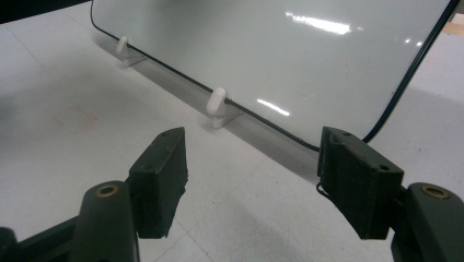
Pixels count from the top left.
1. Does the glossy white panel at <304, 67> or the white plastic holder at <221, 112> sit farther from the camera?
white plastic holder
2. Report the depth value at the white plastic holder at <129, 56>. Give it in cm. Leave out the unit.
29.1
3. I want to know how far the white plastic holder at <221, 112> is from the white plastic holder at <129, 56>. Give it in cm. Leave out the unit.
17.0
